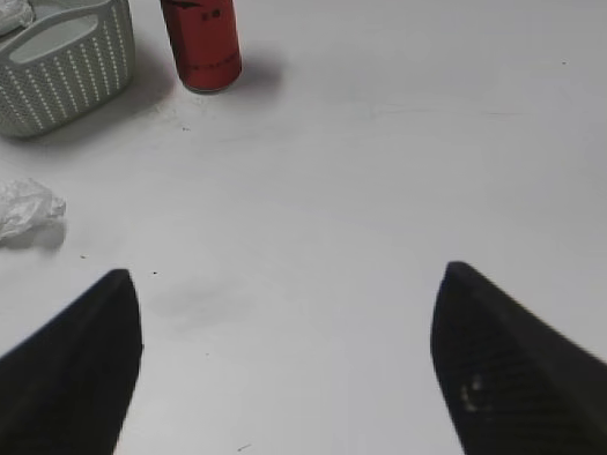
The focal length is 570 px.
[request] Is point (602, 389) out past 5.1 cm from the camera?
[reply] yes
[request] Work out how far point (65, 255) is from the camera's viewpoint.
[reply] About 0.383 m from the camera.
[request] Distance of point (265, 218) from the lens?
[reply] Point (265, 218) sits about 0.395 m away.
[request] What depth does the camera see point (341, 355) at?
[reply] The camera is 0.336 m from point (341, 355).
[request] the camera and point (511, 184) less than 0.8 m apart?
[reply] yes
